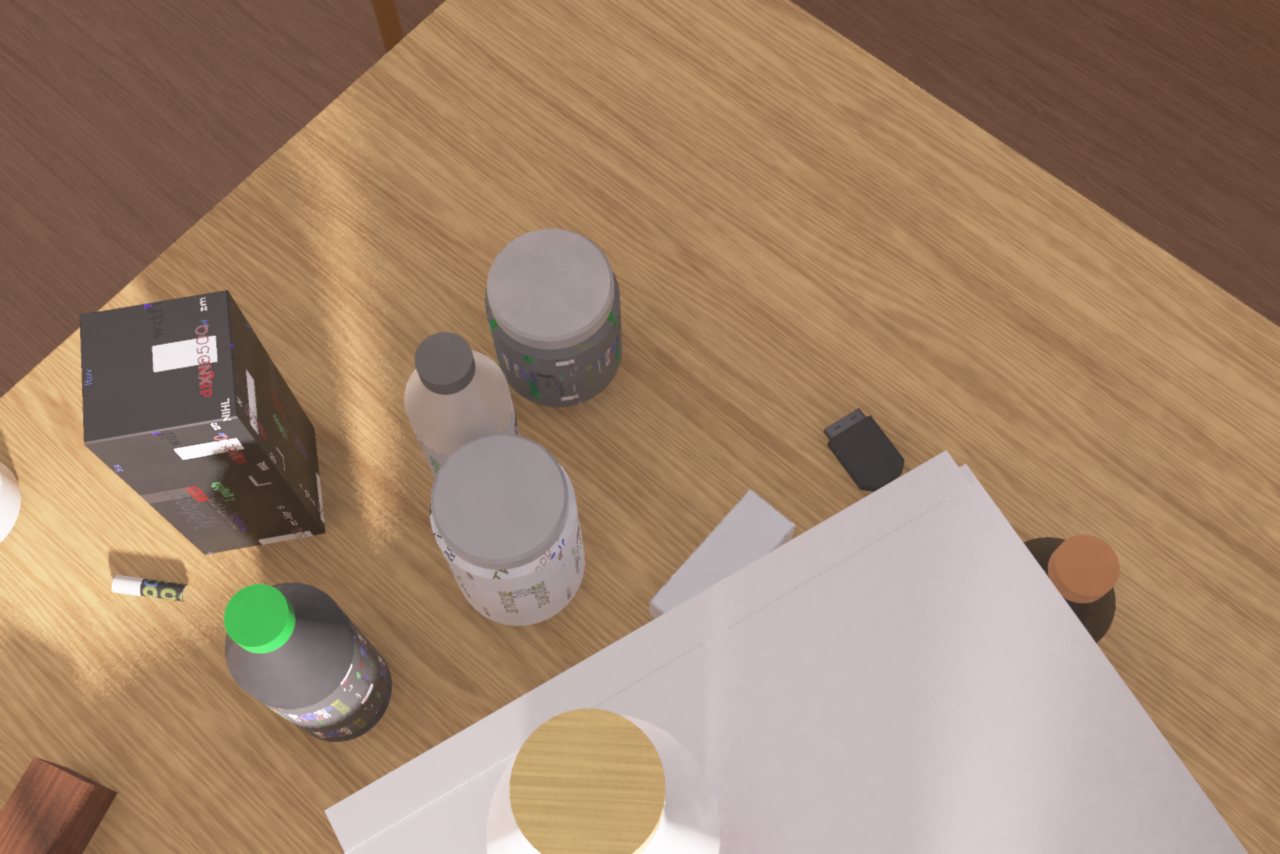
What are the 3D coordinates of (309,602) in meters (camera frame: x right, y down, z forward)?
(-0.163, 0.087, 0.660)

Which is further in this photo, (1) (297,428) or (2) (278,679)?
(1) (297,428)

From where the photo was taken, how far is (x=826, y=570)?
1.674ft

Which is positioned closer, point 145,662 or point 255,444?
point 255,444

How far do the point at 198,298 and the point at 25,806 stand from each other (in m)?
0.29

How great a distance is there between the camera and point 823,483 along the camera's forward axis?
2.740 feet

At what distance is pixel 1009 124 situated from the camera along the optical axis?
1.70m

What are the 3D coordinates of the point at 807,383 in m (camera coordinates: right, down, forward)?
(0.108, -0.028, 0.861)

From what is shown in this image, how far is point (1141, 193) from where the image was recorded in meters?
1.66

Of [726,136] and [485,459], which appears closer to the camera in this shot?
[485,459]

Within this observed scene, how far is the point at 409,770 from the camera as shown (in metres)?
0.48

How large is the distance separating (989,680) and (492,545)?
0.927 feet

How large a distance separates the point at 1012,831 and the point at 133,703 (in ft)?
1.75

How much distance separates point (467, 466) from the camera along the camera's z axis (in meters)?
0.70

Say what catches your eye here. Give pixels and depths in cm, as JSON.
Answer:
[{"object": "jar", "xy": [555, 317], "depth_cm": 77.0}, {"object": "bottle", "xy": [455, 397], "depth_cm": 70.2}]

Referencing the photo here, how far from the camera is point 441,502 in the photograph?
69.5 cm

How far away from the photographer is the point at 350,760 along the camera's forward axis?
774 millimetres

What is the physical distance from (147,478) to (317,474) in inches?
5.77
